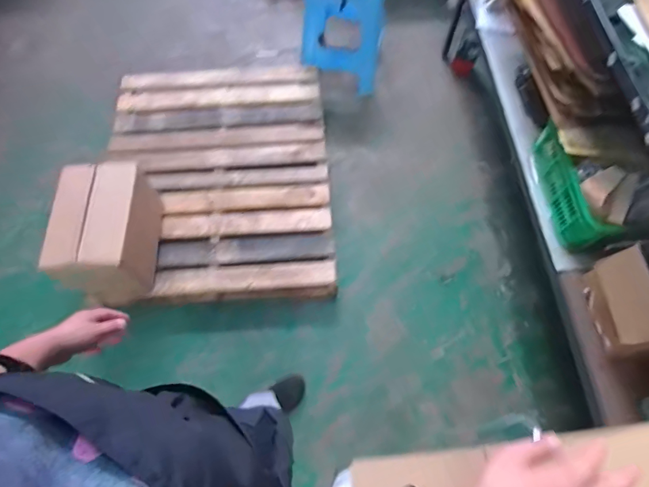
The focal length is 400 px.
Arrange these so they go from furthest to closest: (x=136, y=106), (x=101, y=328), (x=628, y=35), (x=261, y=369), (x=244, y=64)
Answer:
(x=244, y=64), (x=136, y=106), (x=261, y=369), (x=628, y=35), (x=101, y=328)

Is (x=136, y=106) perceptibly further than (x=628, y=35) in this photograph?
Yes

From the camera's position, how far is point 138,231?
1386 millimetres

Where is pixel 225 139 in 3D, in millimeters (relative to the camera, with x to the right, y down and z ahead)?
(-382, -403, 1545)

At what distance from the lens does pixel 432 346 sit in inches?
52.15

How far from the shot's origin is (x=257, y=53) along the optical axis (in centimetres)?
185.4

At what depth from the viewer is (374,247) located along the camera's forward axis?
1488 millimetres

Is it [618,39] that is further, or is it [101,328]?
[618,39]

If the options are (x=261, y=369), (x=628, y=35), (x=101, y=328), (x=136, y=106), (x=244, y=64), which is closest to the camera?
(x=101, y=328)

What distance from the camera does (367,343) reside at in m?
1.31

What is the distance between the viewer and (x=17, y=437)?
22.3 centimetres

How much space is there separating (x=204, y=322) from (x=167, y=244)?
0.30 metres

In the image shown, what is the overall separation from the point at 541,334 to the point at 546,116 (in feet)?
2.33

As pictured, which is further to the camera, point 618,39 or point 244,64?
point 244,64

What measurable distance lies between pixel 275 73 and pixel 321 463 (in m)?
1.43

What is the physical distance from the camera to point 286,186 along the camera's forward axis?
1.47 m

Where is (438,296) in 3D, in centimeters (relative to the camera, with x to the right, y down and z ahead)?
(40.6, 18.9, 141.8)

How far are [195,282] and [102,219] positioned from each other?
1.108ft

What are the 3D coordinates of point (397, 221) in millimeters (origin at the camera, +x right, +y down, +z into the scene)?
(286, -84, 1554)

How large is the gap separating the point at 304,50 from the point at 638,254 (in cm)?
148.9

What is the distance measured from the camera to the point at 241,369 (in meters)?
1.25

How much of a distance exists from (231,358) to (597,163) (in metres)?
1.19

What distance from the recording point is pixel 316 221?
1.40m
